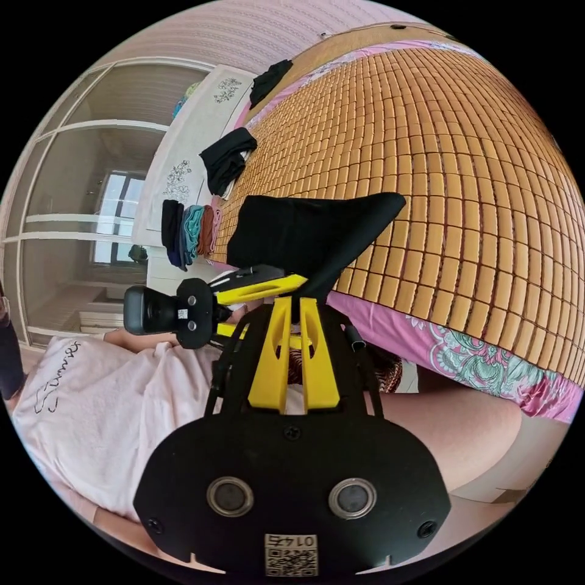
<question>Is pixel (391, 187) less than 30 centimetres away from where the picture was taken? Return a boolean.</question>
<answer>true</answer>
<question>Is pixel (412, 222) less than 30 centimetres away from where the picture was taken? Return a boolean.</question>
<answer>true</answer>
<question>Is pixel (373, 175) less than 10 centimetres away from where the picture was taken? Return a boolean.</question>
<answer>false</answer>
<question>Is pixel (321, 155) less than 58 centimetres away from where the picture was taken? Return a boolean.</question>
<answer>true</answer>
